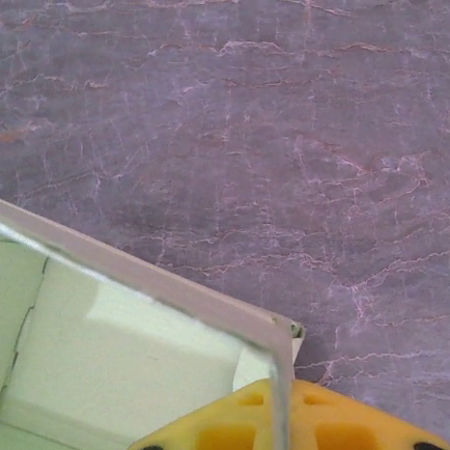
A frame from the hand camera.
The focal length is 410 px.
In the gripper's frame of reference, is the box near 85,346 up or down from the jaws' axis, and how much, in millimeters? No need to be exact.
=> It's 71 mm down in the gripper's frame.
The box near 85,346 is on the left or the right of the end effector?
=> Looks like left.
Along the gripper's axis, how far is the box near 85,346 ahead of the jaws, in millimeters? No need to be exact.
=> 103 mm or so.
